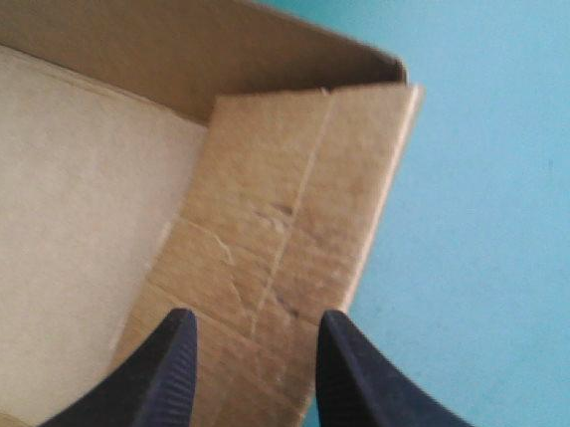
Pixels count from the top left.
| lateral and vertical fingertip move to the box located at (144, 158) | 0.06 m left, 0.01 m up |
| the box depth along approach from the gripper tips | 0.16 m |
